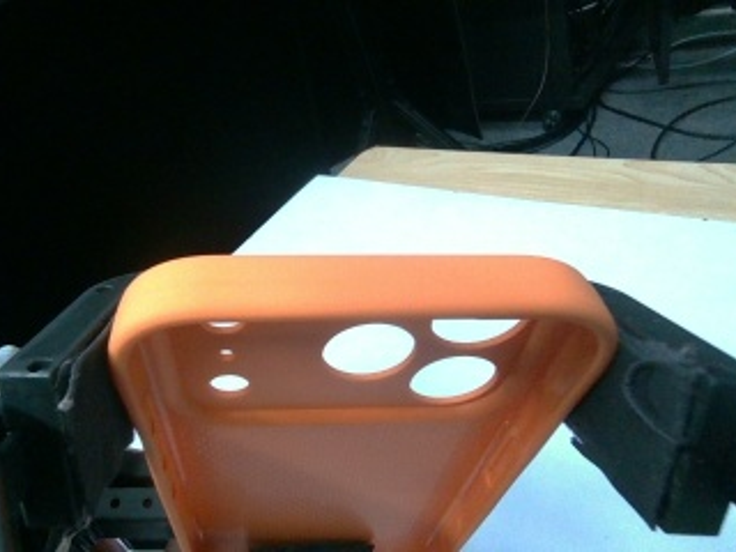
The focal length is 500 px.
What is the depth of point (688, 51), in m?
1.608
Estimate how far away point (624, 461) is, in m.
0.075
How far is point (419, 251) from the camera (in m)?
0.449
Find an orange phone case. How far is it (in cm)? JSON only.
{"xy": [309, 449], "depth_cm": 9.9}
